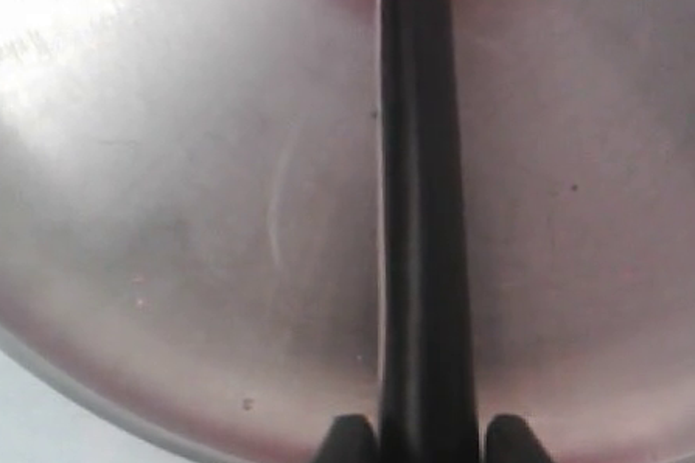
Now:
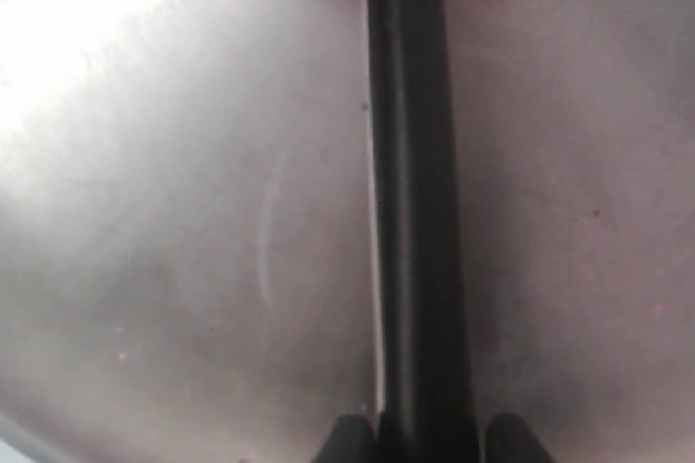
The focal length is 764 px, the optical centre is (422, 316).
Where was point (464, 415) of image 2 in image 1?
moved
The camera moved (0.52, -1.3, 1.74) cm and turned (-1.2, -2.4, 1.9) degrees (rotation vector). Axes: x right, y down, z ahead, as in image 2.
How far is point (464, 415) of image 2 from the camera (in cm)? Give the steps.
In image 1: it moved, so can't triangulate
Depth: about 11.5 cm
